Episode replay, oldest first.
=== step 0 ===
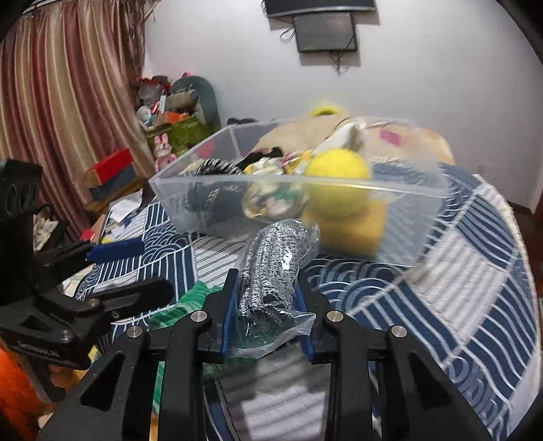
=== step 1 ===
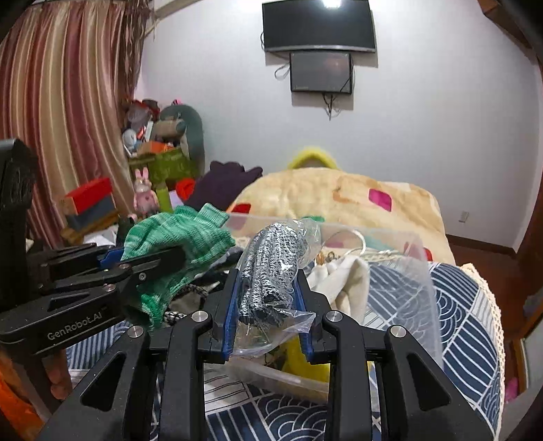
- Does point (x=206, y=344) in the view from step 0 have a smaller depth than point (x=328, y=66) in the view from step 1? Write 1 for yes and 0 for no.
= 1
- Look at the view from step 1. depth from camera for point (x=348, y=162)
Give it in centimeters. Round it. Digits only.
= 138
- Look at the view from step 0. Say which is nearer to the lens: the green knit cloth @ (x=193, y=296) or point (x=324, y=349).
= point (x=324, y=349)
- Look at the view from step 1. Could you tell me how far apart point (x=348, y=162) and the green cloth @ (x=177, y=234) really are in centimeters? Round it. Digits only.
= 144
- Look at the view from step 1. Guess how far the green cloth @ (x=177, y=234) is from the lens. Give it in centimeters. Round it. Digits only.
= 14
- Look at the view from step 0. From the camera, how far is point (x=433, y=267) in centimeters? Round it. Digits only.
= 13
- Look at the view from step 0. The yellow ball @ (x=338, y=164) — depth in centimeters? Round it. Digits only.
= 14
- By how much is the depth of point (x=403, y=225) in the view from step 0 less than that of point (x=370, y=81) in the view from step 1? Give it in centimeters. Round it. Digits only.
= 93
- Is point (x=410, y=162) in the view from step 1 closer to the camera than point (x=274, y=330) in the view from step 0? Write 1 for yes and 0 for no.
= 0
